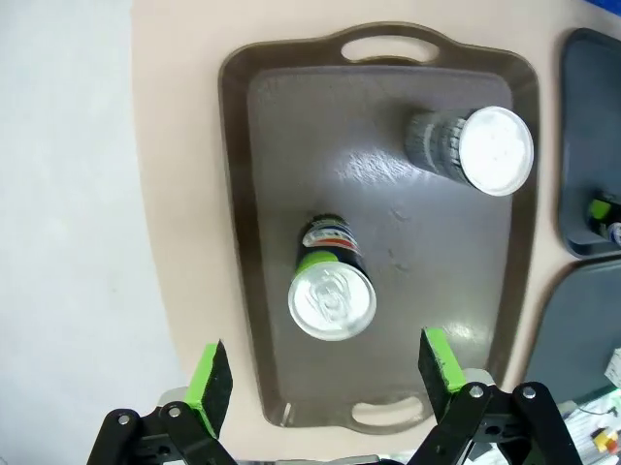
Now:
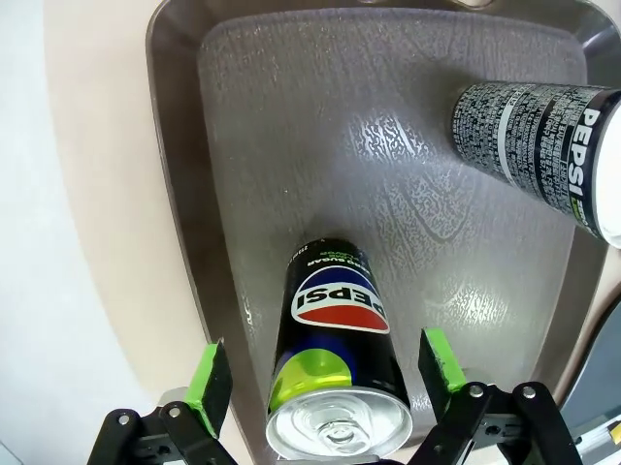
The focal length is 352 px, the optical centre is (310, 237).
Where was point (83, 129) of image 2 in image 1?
[162, 132]
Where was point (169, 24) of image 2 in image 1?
[232, 69]
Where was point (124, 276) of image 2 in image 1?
[179, 239]
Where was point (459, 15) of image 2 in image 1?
[413, 68]
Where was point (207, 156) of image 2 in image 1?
[249, 156]
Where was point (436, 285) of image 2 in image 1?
[400, 252]
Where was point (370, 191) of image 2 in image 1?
[353, 183]
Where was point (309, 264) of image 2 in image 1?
[313, 224]
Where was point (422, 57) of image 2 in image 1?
[388, 97]
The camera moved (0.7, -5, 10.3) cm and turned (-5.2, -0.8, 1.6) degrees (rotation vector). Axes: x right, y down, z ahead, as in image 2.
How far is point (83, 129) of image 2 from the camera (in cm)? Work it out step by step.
Match in image 1: (162, 132)
Lens distortion: too large to triangulate
Depth by eye ≈ 17.7 cm
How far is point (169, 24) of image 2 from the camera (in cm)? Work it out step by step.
Match in image 1: (232, 69)
Lens distortion: too large to triangulate
Depth by eye ≈ 14.4 cm
